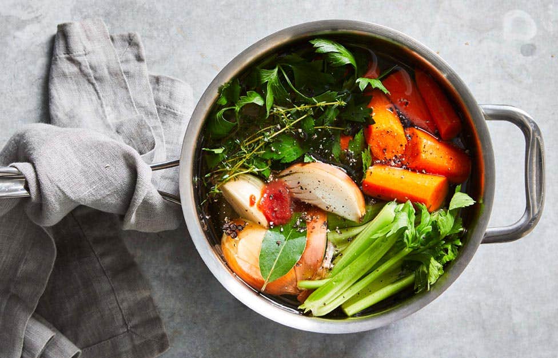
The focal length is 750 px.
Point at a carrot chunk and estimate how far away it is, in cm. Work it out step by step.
Position in the image: (406, 186)
Edge pixels: (365, 179), (447, 193)
Size in the image = sqrt((447 - 365)**2 + (193 - 179)**2) = 83 px
Actual size ~ 6.3 cm
Depth = focal length * actual size / size in the image = 750 * 6.3 / 83 = 56.9 cm
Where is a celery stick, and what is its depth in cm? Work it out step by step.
Position in the image: (362, 283)
Edge pixels: (314, 315), (411, 249)
Size in the image = sqrt((411 - 314)**2 + (315 - 249)**2) = 117 px
Actual size ~ 8.9 cm
Depth = focal length * actual size / size in the image = 750 * 8.9 / 117 = 57.1 cm
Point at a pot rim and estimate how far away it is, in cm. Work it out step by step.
Position in the image: (268, 303)
Edge pixels: (282, 322), (380, 27)
Size in the image = sqrt((380 - 282)**2 + (322 - 27)**2) = 311 px
Actual size ~ 22.8 cm
Depth = focal length * actual size / size in the image = 750 * 22.8 / 311 = 55.0 cm
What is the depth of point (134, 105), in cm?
61.2
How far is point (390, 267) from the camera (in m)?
0.564
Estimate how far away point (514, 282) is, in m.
0.627
